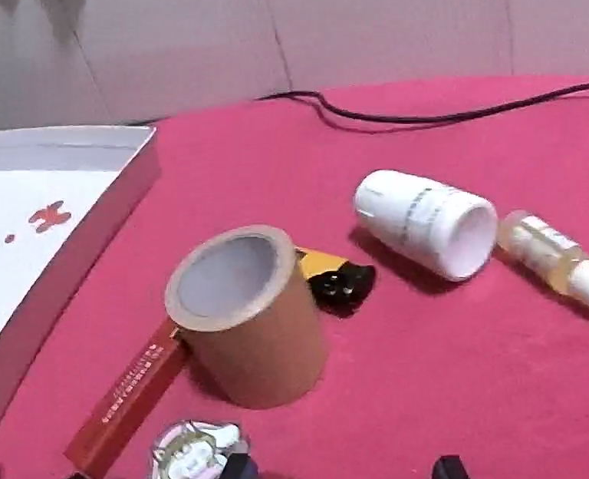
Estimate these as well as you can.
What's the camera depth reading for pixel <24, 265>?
293 mm
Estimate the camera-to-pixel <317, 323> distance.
173 mm
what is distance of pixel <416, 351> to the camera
172 mm
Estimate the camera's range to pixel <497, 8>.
335 mm
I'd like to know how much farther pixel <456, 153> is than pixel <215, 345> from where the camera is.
128 mm
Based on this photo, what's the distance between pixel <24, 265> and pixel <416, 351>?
268 mm
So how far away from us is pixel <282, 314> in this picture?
150 mm
